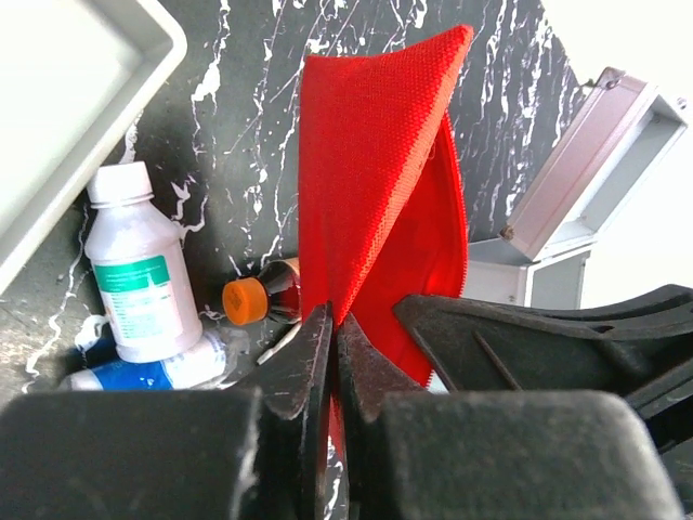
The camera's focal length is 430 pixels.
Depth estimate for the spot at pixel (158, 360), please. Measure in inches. 9.1 in
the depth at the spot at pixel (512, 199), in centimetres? 61.9 cm
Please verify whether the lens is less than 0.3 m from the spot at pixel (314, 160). yes
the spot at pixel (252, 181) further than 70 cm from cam no
